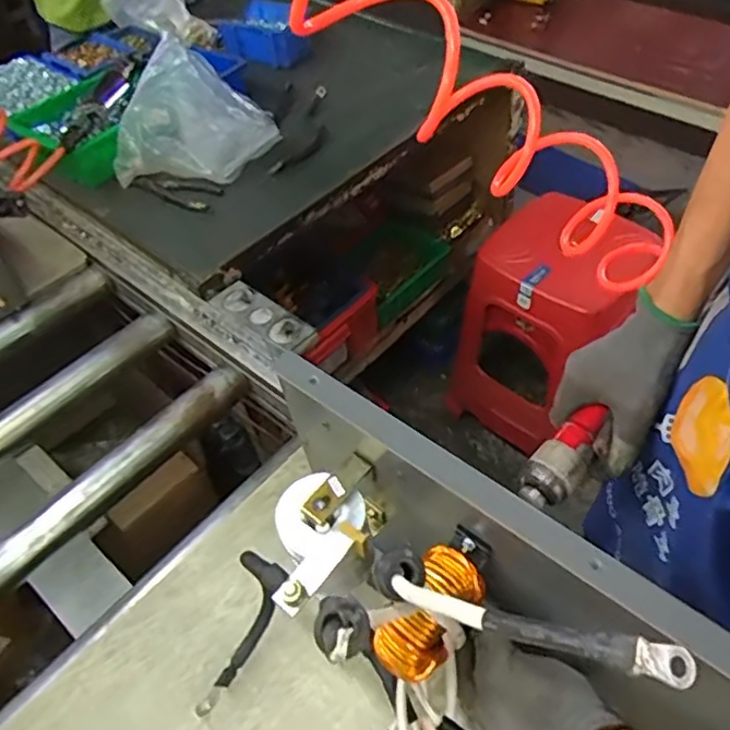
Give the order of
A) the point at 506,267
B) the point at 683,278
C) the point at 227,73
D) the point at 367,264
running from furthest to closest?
1. the point at 367,264
2. the point at 506,267
3. the point at 227,73
4. the point at 683,278

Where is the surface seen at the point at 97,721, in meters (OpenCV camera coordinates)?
(-0.216, 0.289, 0.567)

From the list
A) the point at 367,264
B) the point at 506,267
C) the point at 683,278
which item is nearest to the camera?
the point at 683,278

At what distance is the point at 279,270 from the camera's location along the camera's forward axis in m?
1.26

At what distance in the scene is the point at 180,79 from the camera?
3.132ft

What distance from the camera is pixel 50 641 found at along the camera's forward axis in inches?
43.12

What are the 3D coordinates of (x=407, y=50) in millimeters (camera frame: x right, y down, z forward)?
(86, -632, 1266)

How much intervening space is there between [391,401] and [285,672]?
104.7 cm

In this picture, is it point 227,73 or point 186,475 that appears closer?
point 227,73

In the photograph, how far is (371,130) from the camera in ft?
3.58

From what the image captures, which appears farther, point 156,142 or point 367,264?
point 367,264

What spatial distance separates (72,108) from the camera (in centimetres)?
108.1

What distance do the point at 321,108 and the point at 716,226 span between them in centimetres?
84.9

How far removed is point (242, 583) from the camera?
0.62m

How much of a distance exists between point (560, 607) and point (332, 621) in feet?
0.60

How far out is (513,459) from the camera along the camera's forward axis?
1464 mm

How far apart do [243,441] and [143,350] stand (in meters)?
0.34

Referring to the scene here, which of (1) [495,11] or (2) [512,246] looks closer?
(2) [512,246]

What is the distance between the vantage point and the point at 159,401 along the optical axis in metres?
1.41

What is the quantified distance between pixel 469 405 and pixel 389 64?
0.76 meters

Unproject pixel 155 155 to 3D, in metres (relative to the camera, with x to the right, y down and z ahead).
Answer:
(-0.316, -0.319, 0.996)

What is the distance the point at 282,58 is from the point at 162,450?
2.751 feet

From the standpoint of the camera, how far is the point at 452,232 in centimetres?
147.9
